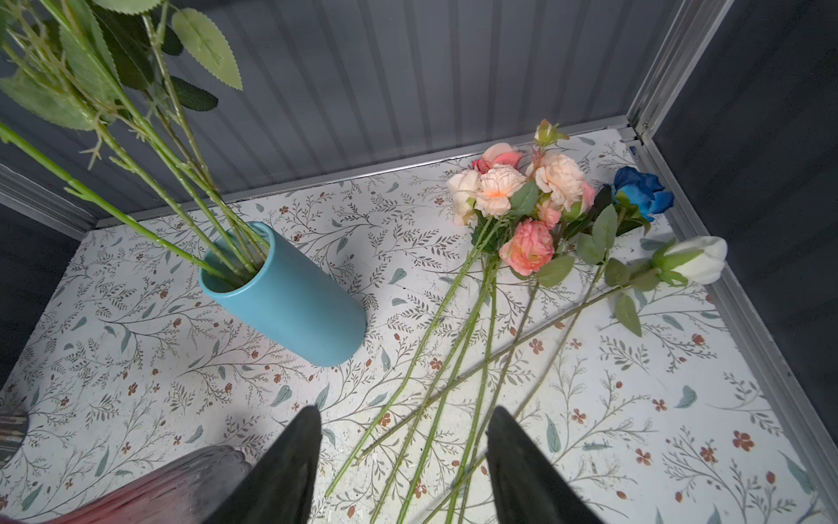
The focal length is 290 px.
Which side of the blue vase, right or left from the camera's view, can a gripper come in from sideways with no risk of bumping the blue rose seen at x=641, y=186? left
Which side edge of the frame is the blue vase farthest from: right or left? right
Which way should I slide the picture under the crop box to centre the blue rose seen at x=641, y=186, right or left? left
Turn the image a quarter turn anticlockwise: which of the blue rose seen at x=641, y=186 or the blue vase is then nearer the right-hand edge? the blue vase
